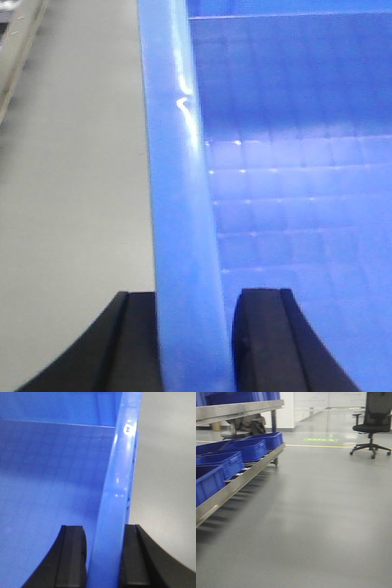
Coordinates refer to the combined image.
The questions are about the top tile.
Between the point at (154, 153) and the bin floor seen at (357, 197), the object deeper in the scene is the bin floor seen at (357, 197).
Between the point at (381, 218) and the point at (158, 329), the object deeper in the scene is the point at (381, 218).
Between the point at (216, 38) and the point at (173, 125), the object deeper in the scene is the point at (216, 38).
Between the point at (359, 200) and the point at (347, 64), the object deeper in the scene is the point at (347, 64).
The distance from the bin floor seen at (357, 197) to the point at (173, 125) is 19.9 cm.
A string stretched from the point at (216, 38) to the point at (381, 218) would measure 18.1 cm.
